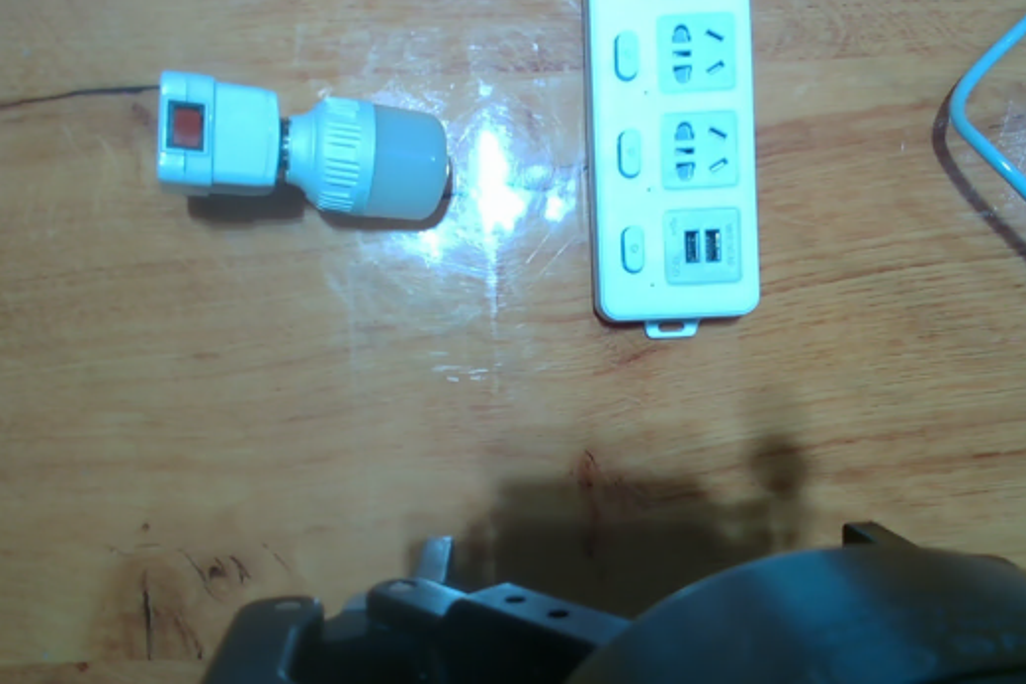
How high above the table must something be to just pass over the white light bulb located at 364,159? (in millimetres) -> 78 mm.
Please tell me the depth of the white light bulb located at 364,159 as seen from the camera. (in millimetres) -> 370 mm.
